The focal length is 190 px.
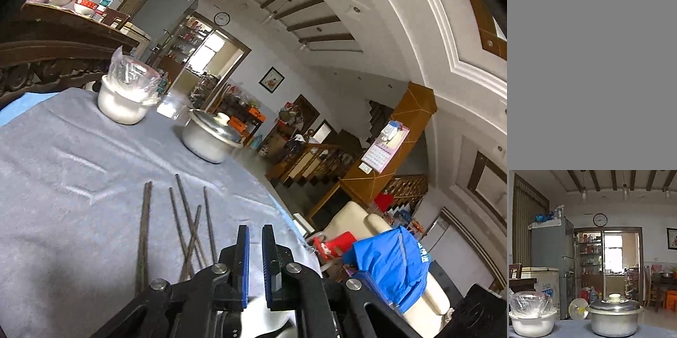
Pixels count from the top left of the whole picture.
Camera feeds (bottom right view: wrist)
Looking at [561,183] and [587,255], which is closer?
[561,183]

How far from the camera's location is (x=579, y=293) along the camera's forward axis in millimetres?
4283

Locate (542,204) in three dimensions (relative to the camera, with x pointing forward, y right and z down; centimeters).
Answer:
(401.0, -107.4, -115.0)

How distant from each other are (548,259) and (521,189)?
4.536 feet

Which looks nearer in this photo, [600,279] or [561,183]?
[561,183]

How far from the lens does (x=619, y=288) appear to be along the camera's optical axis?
17.301 ft

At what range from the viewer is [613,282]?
531.0 centimetres

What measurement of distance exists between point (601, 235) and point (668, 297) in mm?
2352

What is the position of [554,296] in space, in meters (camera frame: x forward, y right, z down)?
(2.629, -0.557, 0.610)

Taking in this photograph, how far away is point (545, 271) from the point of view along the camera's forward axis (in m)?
2.339

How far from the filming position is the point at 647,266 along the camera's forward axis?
15.574ft

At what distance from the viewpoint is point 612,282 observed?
5.320m

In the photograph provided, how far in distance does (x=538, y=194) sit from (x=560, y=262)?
5.711ft

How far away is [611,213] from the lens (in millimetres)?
4995

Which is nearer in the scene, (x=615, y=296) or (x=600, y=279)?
(x=615, y=296)

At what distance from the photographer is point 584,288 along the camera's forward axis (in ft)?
15.283

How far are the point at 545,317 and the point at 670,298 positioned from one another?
405.2cm

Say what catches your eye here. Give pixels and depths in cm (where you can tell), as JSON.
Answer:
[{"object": "white bowl", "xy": [533, 325], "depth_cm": 57.0}, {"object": "lidded metal pot", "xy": [614, 316], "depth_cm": 59.0}, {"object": "clear plastic bag", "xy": [529, 303]}]
